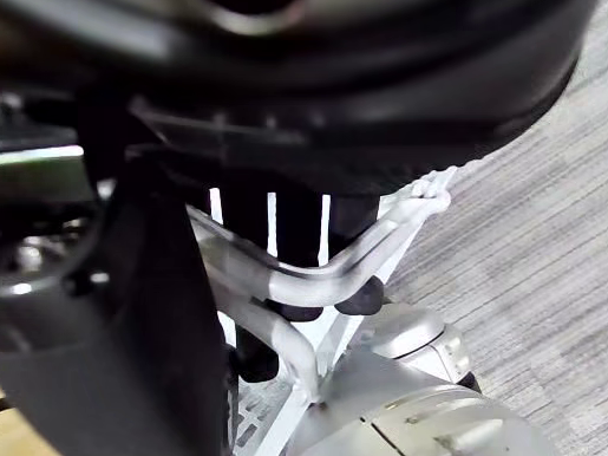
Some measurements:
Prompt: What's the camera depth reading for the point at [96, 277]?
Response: 43 millimeters

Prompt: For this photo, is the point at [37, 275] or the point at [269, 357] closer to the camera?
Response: the point at [37, 275]

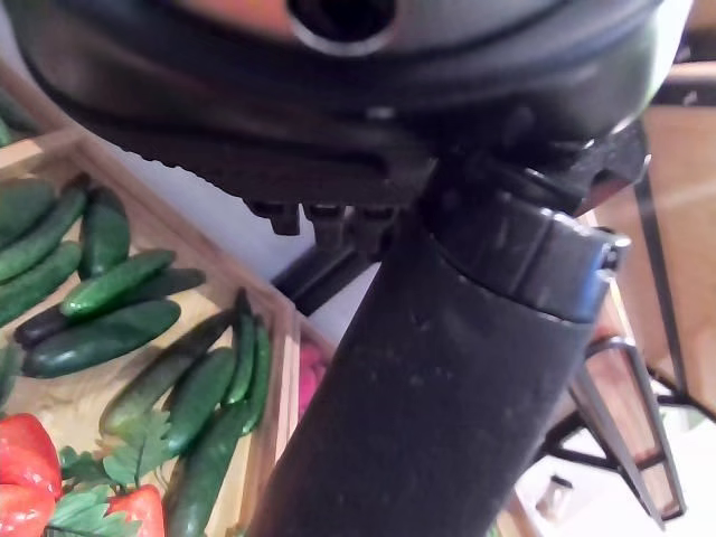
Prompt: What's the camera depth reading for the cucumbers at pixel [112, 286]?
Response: 378 millimeters

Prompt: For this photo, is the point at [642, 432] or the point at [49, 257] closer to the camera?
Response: the point at [49, 257]

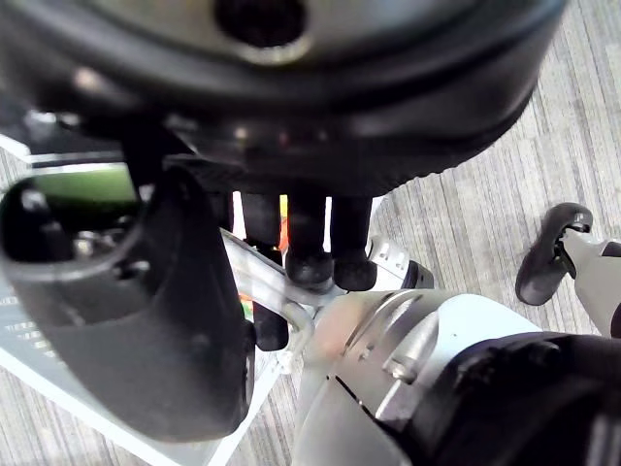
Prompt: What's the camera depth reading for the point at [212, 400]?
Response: 66 millimeters

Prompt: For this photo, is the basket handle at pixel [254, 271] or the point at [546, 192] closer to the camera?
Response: the basket handle at pixel [254, 271]

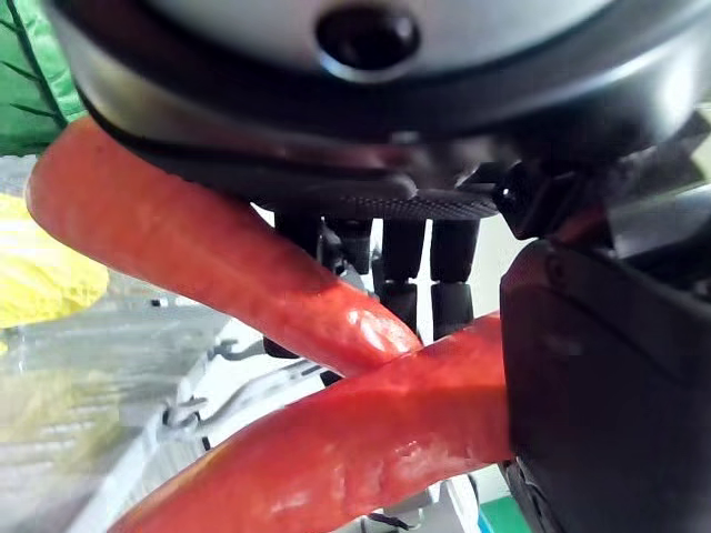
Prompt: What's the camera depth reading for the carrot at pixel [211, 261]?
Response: 85 millimeters

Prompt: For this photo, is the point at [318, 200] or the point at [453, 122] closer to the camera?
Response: the point at [453, 122]

